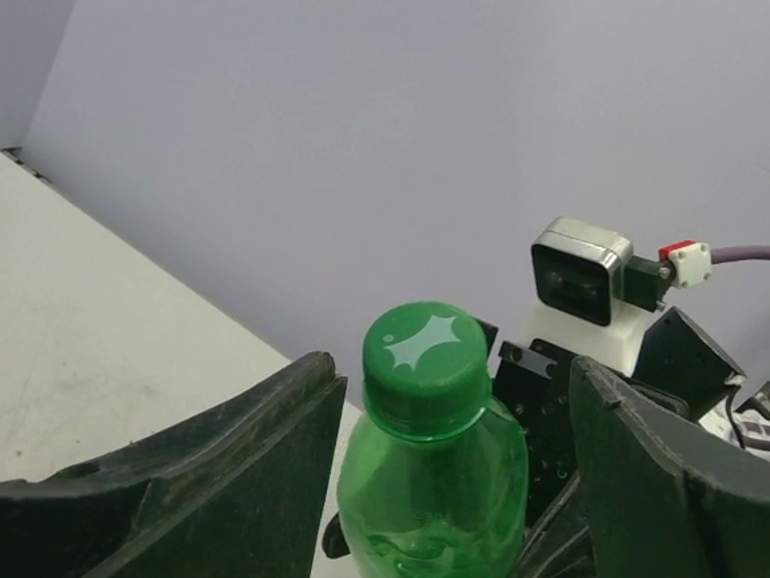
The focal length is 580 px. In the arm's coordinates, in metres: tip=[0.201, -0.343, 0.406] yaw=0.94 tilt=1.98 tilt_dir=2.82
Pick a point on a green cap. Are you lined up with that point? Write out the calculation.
Green cap: pixel (425, 342)
Where the gripper would land if lowered straight down: (450, 365)
Offset right in the image ≈ -0.010 m
Offset up in the image ≈ -0.008 m, ignoring height (the point only appears above the landing spot because of the viewpoint)
Image right, in the arm's axes = (cos(yaw), sin(yaw)) = (cos(0.94), sin(0.94)) = (0.590, 0.808)
Image up, in the arm's axes = (-sin(yaw), cos(yaw)) = (-0.808, 0.590)
Move = offset right × image right + offset up × image up = -0.010 × (0.590, 0.808) + (-0.008) × (-0.808, 0.590) = (0.001, -0.013) m
Goal = tip + move = (0.201, -0.343) + (0.001, -0.013) = (0.202, -0.356) m
Length of the move = √(0.001² + (-0.013)²) = 0.013 m
Lined up (within 0.02 m)? 0.013 < 0.02, so yes
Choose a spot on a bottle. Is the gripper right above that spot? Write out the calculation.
Bottle: pixel (433, 489)
Where the gripper would land if lowered straight down: (450, 365)
Offset right in the image ≈ 0.015 m, ignoring height (the point only appears left of the landing spot because of the viewpoint)
Offset up in the image ≈ -0.009 m
Image right, in the arm's axes = (cos(yaw), sin(yaw)) = (cos(0.94), sin(0.94)) = (0.590, 0.808)
Image up, in the arm's axes = (-sin(yaw), cos(yaw)) = (-0.808, 0.590)
Move = offset right × image right + offset up × image up = 0.015 × (0.590, 0.808) + (-0.009) × (-0.808, 0.590) = (0.016, 0.007) m
Goal = tip + move = (0.201, -0.343) + (0.016, 0.007) = (0.217, -0.336) m
Length of the move = √(0.016² + 0.007²) = 0.017 m
Lined up (within 0.02 m)? 0.017 < 0.02, so yes
